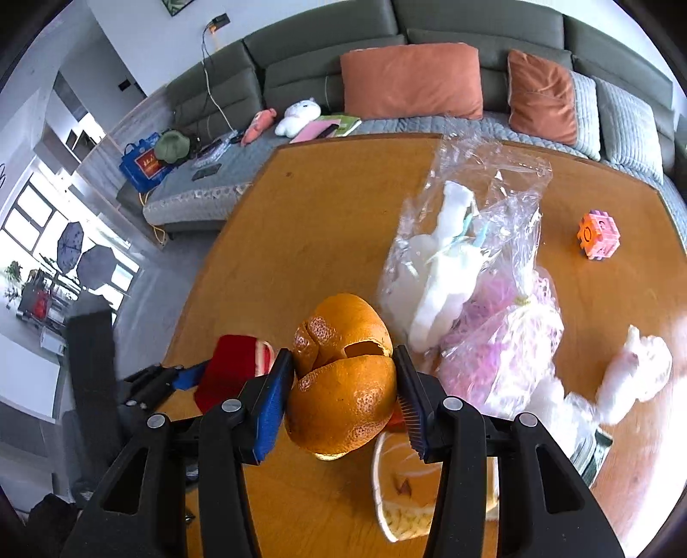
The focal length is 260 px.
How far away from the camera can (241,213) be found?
369 millimetres

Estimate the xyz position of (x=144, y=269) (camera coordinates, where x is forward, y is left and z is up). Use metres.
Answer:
(1.664, 1.587, 0.156)

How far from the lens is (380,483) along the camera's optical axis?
0.15 m

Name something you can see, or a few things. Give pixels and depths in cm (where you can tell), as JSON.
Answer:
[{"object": "blue shopping bag", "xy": [142, 165], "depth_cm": 118.0}, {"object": "crinkled clear plastic bag", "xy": [472, 257]}, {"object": "white plush toy", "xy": [298, 115], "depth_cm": 92.9}, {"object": "big grey-green sofa", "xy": [326, 56]}, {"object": "green hat", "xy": [171, 147], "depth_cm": 117.2}, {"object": "pinkish plush", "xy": [257, 125], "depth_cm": 105.8}]

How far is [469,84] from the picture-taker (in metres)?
0.66

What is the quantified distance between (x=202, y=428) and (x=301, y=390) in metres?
0.04

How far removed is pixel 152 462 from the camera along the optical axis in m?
0.04

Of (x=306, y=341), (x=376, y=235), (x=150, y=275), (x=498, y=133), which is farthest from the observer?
(x=150, y=275)

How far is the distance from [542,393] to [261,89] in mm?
1576

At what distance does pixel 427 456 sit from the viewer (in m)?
0.06

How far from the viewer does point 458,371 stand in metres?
0.14

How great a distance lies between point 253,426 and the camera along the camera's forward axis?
6.8 centimetres

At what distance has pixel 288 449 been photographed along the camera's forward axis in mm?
198

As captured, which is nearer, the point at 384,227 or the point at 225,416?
the point at 225,416

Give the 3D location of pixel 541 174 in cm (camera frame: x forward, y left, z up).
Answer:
(25.6, -26.6, 15.5)

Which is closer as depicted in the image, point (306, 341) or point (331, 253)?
point (306, 341)

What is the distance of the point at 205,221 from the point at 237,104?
68.0 centimetres

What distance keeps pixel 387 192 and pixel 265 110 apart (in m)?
1.18
